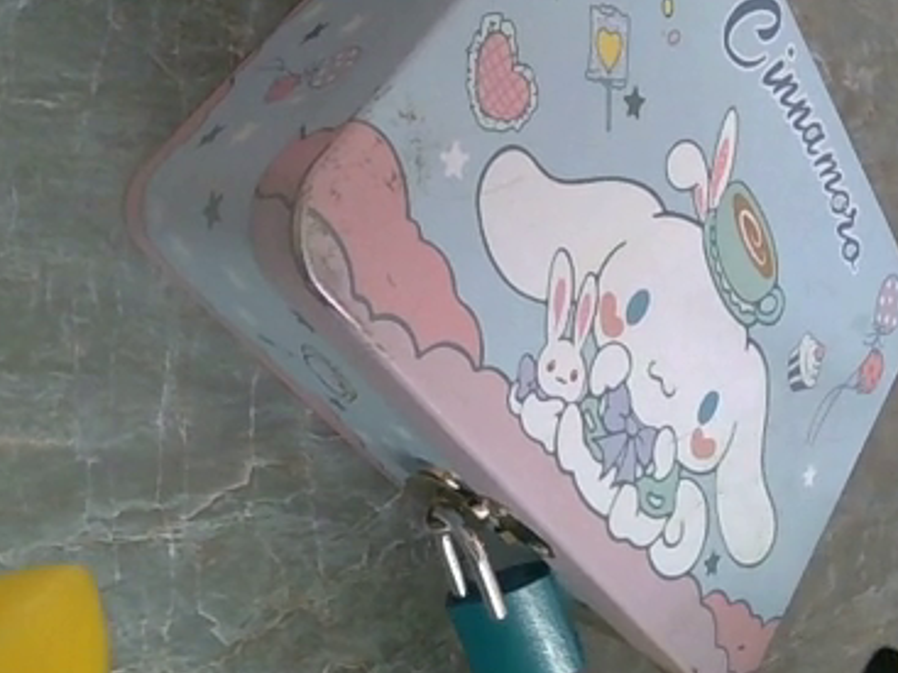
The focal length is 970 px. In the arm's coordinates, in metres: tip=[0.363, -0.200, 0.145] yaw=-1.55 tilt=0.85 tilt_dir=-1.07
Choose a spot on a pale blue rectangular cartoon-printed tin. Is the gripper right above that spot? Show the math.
Pale blue rectangular cartoon-printed tin: pixel (527, 201)
Spot straight below the gripper: (40, 397)
Error right in the picture: about 0.060 m
Error up in the picture: about 0.037 m
Picture right, in the arm's axes = (cos(yaw), sin(yaw)) = (cos(-1.55), sin(-1.55)) = (0.021, -1.000)
Picture up, in the arm's axes = (-sin(yaw), cos(yaw)) = (1.000, 0.021)
Move = error right * picture right + error up * picture up = 0.060 * (0.021, -1.000) + 0.037 * (1.000, 0.021) = (0.038, -0.059) m
New position = tip + move = (0.363, -0.200) + (0.038, -0.059) = (0.401, -0.259) m
Length of the move = sqrt(0.038^2 + (-0.059)^2) = 0.070 m
Lined up (within 0.02 m)? 0.070 >= 0.02, so no
